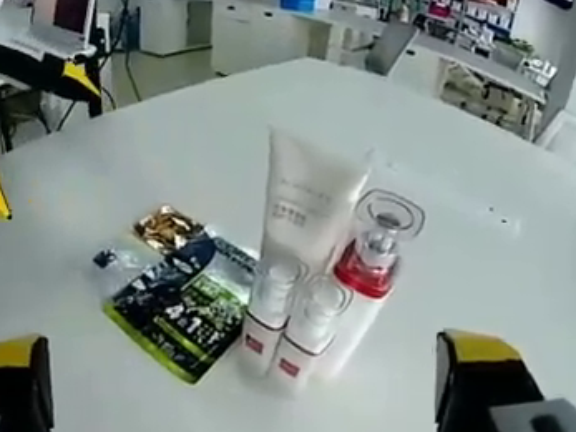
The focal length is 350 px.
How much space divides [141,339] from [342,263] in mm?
183

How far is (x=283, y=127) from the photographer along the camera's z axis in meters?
0.64

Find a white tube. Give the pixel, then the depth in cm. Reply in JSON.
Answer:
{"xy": [306, 200], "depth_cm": 20.1}

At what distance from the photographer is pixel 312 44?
107.63 inches

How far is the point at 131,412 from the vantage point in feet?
0.71

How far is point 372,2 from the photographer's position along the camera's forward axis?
4637 mm

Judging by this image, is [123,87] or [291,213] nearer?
[291,213]

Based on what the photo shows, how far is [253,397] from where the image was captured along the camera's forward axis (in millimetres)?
249

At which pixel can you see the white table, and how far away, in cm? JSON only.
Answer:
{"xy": [513, 316], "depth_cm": 34.9}

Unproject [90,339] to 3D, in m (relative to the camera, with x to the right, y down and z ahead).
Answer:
(-0.165, 0.111, 0.254)

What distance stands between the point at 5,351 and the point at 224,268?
0.899 ft

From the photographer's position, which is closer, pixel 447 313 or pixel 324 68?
pixel 447 313

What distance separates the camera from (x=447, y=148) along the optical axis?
2.273 ft

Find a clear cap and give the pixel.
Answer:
[369, 258]

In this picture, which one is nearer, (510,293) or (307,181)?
(307,181)

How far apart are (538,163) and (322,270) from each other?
0.87m

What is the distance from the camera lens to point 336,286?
19.9 cm

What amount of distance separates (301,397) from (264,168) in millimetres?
342

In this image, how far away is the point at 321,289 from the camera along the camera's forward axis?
19.6 centimetres

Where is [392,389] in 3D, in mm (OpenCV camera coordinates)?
(94, 152, 270)
